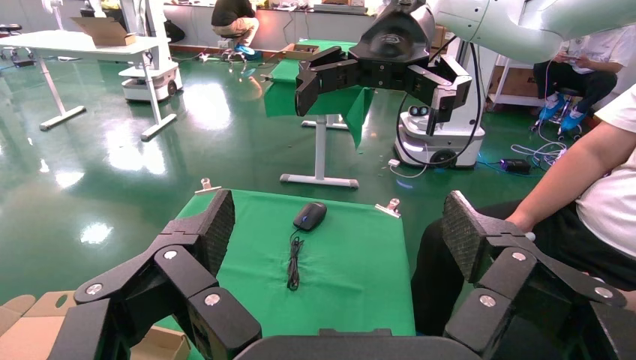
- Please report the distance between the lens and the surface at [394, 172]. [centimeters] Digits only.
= 257.2
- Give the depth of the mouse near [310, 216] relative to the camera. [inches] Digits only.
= 33.8
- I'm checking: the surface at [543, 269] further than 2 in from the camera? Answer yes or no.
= Yes
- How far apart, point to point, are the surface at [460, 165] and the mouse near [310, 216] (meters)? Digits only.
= 2.182
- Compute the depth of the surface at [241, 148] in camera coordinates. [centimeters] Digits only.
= 285.6
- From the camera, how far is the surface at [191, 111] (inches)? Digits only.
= 138.3
